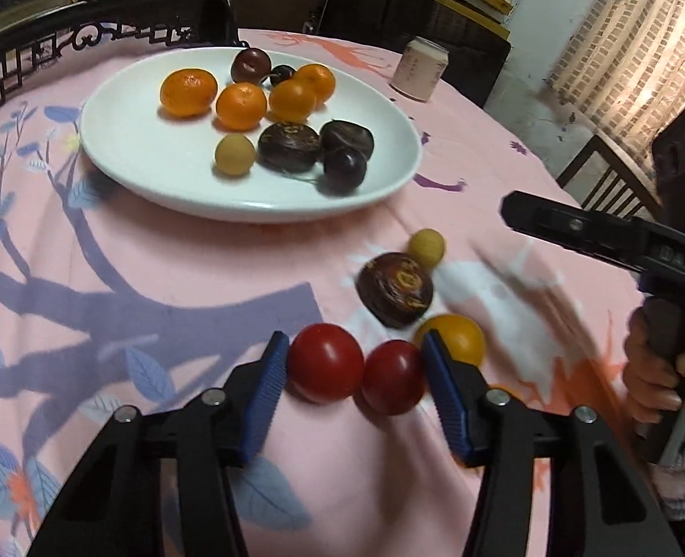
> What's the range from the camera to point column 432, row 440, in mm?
127
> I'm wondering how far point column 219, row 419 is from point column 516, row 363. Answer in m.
0.172
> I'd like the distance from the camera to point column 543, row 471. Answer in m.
0.127
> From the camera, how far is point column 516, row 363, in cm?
17.1
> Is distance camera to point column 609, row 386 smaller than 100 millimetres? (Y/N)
N
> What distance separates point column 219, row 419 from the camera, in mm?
73
